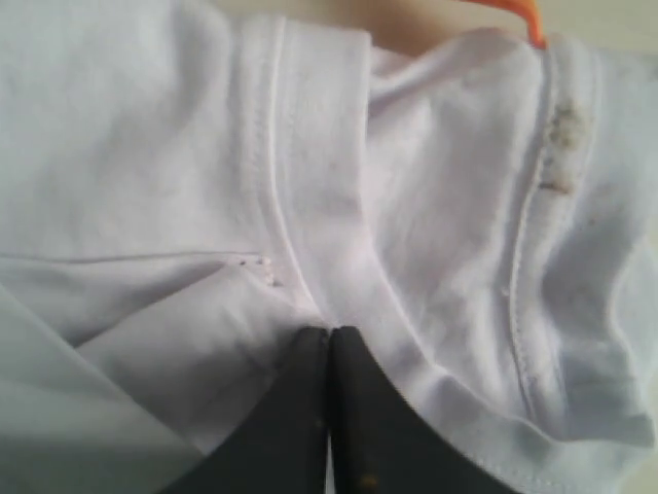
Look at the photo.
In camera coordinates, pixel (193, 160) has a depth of 10.5 cm.
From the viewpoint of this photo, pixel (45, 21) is 10.2 cm away.
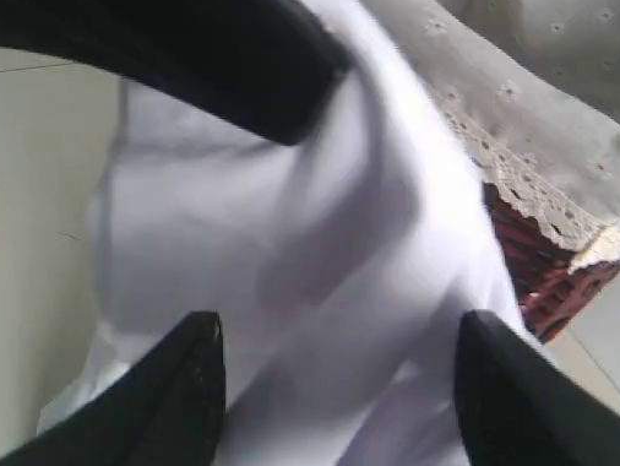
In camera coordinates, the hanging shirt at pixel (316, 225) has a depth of 14.2 cm.
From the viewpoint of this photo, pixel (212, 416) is 11.2 cm away.
